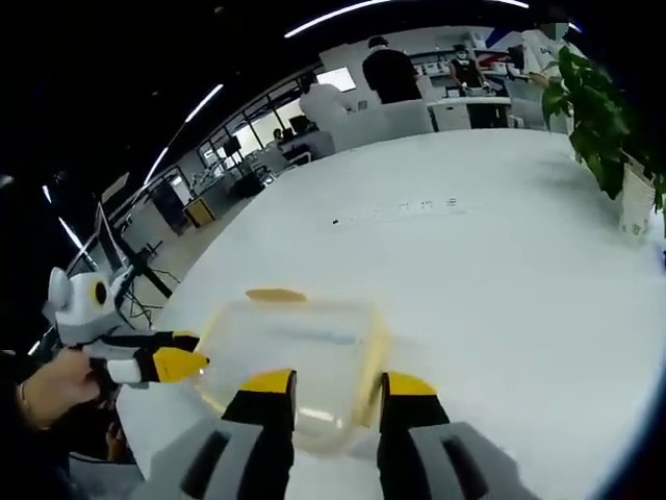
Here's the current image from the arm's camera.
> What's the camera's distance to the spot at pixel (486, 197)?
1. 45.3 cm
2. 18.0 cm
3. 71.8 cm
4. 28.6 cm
4. 28.6 cm
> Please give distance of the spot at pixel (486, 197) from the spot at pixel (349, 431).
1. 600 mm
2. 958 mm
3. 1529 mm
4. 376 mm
4. 376 mm
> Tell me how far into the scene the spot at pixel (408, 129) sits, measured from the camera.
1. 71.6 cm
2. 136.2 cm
1. 71.6 cm
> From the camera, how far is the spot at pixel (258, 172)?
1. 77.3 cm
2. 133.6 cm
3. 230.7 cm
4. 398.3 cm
4. 398.3 cm
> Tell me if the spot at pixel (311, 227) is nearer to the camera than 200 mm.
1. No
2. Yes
1. No
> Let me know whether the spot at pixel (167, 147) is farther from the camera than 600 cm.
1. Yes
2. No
2. No
